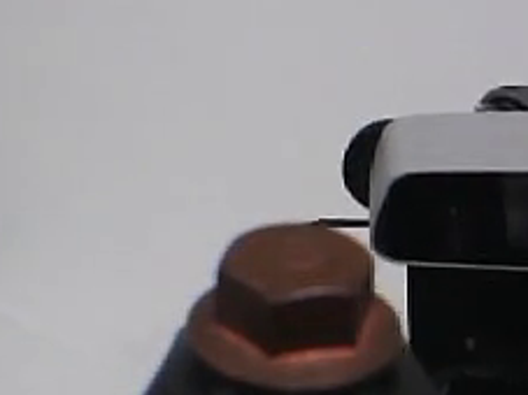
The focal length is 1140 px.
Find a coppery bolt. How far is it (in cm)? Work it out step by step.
Location: (291, 279)
Edges: (215, 290), (373, 290)
Apparent size = 373 - 215 = 158 px
Real size ~ 1.4 cm
Depth = focal length * real size / apparent size = 1140 * 1.4 / 158 = 10.1 cm
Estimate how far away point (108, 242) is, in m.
0.829
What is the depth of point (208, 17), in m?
0.764
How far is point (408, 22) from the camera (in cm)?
70.7
